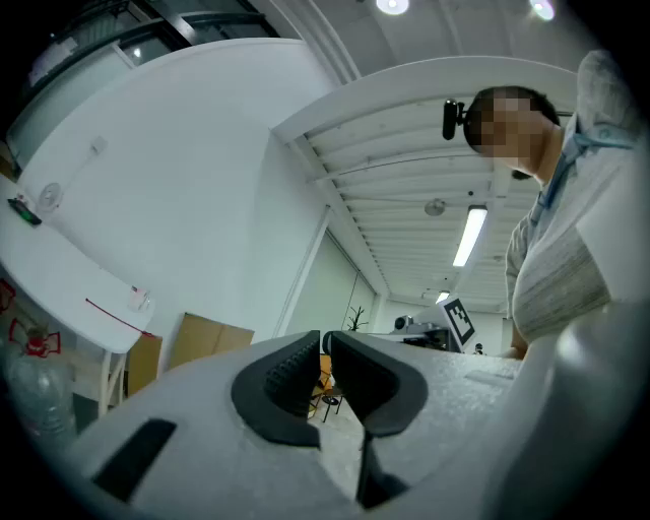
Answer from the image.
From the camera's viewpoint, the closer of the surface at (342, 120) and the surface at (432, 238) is the surface at (342, 120).
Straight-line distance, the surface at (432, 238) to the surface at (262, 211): 2.42 m.
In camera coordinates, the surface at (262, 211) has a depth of 1.26 m.
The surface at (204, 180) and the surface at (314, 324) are 2.13 m apart.
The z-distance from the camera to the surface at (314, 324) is 2.15 m.
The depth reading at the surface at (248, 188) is 1.13 m.
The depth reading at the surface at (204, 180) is 0.84 m.
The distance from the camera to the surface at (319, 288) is 2.23 m.
